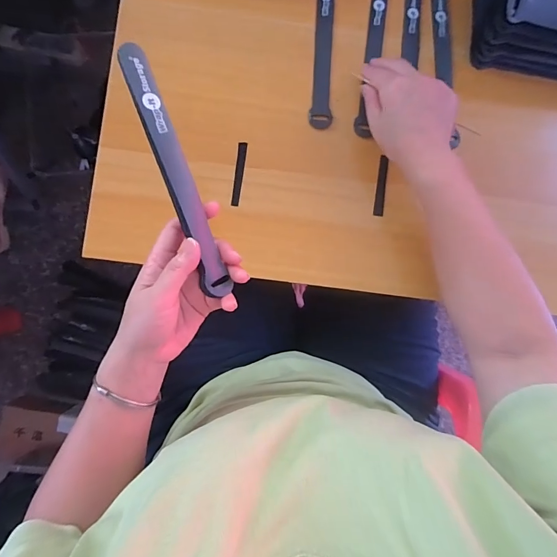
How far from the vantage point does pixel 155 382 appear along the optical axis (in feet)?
1.092

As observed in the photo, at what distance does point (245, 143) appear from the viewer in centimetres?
41.7

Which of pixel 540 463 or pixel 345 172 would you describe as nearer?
pixel 540 463

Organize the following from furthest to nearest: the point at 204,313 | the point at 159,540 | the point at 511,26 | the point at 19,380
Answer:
1. the point at 19,380
2. the point at 511,26
3. the point at 204,313
4. the point at 159,540

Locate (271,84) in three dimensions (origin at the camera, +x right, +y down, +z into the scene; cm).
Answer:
(-0.8, -22.3, 42.3)

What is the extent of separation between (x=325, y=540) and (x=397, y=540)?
4.3 centimetres

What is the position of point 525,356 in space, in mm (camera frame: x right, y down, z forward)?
(219, 69, 327)

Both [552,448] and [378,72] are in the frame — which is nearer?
[552,448]

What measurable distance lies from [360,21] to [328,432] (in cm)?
45.4

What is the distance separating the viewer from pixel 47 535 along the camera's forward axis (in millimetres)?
294

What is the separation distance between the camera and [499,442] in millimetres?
273

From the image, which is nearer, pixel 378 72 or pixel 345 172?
pixel 378 72

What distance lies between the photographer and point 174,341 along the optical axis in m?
0.322

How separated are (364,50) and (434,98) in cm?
13.5

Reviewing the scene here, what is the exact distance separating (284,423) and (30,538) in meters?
0.220

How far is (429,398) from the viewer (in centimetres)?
51.4

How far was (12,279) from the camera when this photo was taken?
90.5 cm

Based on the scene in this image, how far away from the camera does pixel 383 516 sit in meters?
0.229

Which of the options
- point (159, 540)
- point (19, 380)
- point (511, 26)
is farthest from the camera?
point (19, 380)

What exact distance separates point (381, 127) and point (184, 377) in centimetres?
36.6

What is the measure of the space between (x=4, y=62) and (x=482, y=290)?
1.235 metres

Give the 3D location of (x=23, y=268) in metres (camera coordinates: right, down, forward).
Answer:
(-0.624, -0.025, 0.901)

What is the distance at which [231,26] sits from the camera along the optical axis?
1.377 feet
